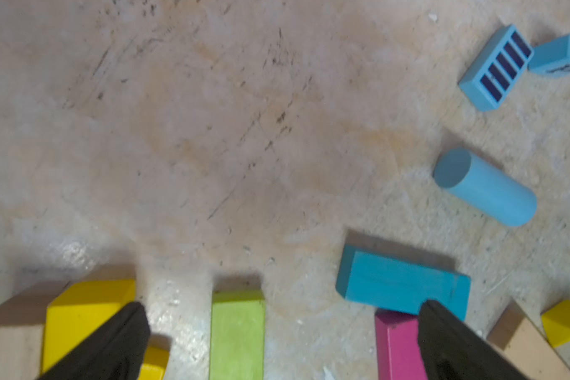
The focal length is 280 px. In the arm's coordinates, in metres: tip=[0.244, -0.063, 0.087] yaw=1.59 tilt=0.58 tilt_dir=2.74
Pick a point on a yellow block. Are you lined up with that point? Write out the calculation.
Yellow block: pixel (83, 308)
Going straight down, the gripper lands at: (246, 252)
Error right in the image ≈ -0.077 m
Error up in the image ≈ -0.011 m
Image right, in the arm's axes = (cos(yaw), sin(yaw)) = (cos(1.59), sin(1.59)) = (-0.019, 1.000)
Image up, in the arm's axes = (-sin(yaw), cos(yaw)) = (-1.000, -0.019)
Move = error right * image right + error up * image up = -0.077 * (-0.019, 1.000) + (-0.011) * (-1.000, -0.019) = (0.012, -0.077) m
Target = tip + move = (0.244, -0.063) + (0.012, -0.077) = (0.256, -0.140) m
Length of the move = sqrt(0.012^2 + (-0.077)^2) = 0.078 m
Lined up (within 0.02 m)? 0.078 >= 0.02, so no
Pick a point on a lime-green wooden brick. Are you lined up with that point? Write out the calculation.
Lime-green wooden brick: pixel (237, 343)
Going straight down, the gripper lands at: (246, 252)
Error right in the image ≈ -0.007 m
Error up in the image ≈ -0.041 m
Image right, in the arm's axes = (cos(yaw), sin(yaw)) = (cos(1.59), sin(1.59)) = (-0.019, 1.000)
Image up, in the arm's axes = (-sin(yaw), cos(yaw)) = (-1.000, -0.019)
Move = error right * image right + error up * image up = -0.007 * (-0.019, 1.000) + (-0.041) * (-1.000, -0.019) = (0.041, -0.006) m
Target = tip + move = (0.244, -0.063) + (0.041, -0.006) = (0.285, -0.069) m
Length of the move = sqrt(0.041^2 + (-0.006)^2) = 0.041 m
Lined up (within 0.02 m)? 0.041 >= 0.02, so no
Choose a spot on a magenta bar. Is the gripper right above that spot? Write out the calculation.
Magenta bar: pixel (396, 351)
Going straight down, the gripper lands at: (246, 252)
Error right in the image ≈ 0.091 m
Error up in the image ≈ -0.058 m
Image right, in the arm's axes = (cos(yaw), sin(yaw)) = (cos(1.59), sin(1.59)) = (-0.019, 1.000)
Image up, in the arm's axes = (-sin(yaw), cos(yaw)) = (-1.000, -0.019)
Move = error right * image right + error up * image up = 0.091 * (-0.019, 1.000) + (-0.058) * (-1.000, -0.019) = (0.056, 0.092) m
Target = tip + move = (0.244, -0.063) + (0.056, 0.092) = (0.300, 0.029) m
Length of the move = sqrt(0.056^2 + 0.092^2) = 0.108 m
Lined up (within 0.02 m)? 0.108 >= 0.02, so no
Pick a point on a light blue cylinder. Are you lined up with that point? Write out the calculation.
Light blue cylinder: pixel (483, 186)
Going straight down, the gripper lands at: (246, 252)
Error right in the image ≈ 0.146 m
Error up in the image ≈ 0.037 m
Image right, in the arm's axes = (cos(yaw), sin(yaw)) = (cos(1.59), sin(1.59)) = (-0.019, 1.000)
Image up, in the arm's axes = (-sin(yaw), cos(yaw)) = (-1.000, -0.019)
Move = error right * image right + error up * image up = 0.146 * (-0.019, 1.000) + 0.037 * (-1.000, -0.019) = (-0.040, 0.145) m
Target = tip + move = (0.244, -0.063) + (-0.040, 0.145) = (0.204, 0.082) m
Length of the move = sqrt((-0.040)^2 + 0.145^2) = 0.150 m
Lined up (within 0.02 m)? 0.150 >= 0.02, so no
